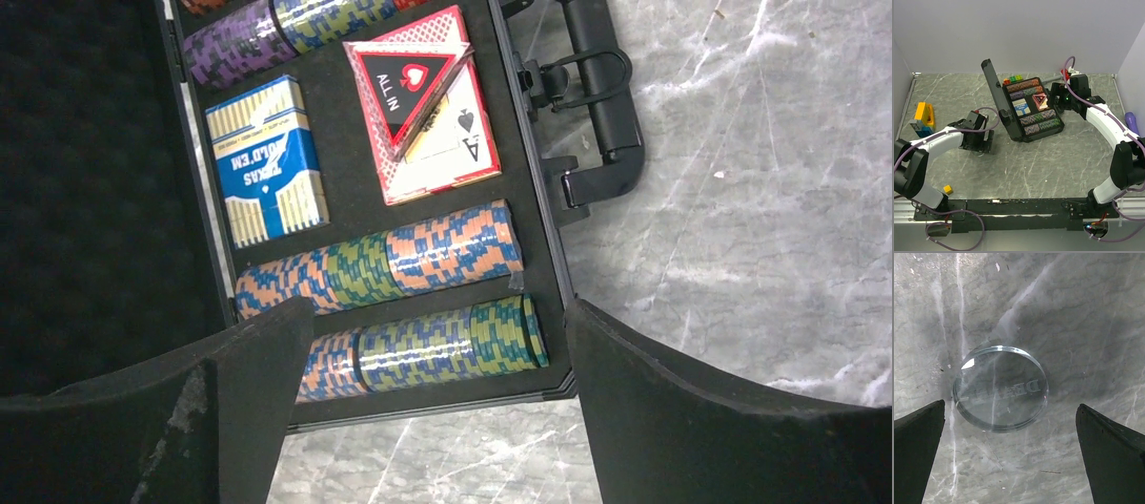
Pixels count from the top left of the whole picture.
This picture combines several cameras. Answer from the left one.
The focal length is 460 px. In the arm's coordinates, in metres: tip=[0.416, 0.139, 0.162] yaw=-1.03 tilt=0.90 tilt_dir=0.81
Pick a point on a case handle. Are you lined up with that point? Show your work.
Case handle: at (602, 73)
Spot straight below the gripper: (503, 282)
Error right in the picture ~ 0.049 m
Error up in the picture ~ 0.114 m
Picture right, in the arm's axes = (cos(yaw), sin(yaw)) = (cos(-1.03), sin(-1.03)) = (0.515, -0.857)
Picture up, in the arm's axes = (-sin(yaw), cos(yaw)) = (0.857, 0.515)
Move = error right * picture right + error up * picture up = 0.049 * (0.515, -0.857) + 0.114 * (0.857, 0.515) = (0.123, 0.017) m
New position = tip + move = (0.416, 0.139) + (0.123, 0.017) = (0.539, 0.156) m
Distance to move = sqrt(0.123**2 + 0.017**2) = 0.124 m
Lined up (within 0.02 m)? 0.124 >= 0.02, so no
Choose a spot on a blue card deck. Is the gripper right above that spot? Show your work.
Blue card deck: at (266, 160)
Spot straight below the gripper: (503, 282)
Error right in the picture ~ -0.142 m
Error up in the picture ~ 0.070 m
Picture right, in the arm's axes = (cos(yaw), sin(yaw)) = (cos(-1.03), sin(-1.03)) = (0.515, -0.857)
Picture up, in the arm's axes = (-sin(yaw), cos(yaw)) = (0.857, 0.515)
Move = error right * picture right + error up * picture up = -0.142 * (0.515, -0.857) + 0.070 * (0.857, 0.515) = (-0.013, 0.158) m
New position = tip + move = (0.416, 0.139) + (-0.013, 0.158) = (0.403, 0.297) m
Distance to move = sqrt((-0.013)**2 + 0.158**2) = 0.159 m
Lined up (within 0.02 m)? 0.159 >= 0.02, so no
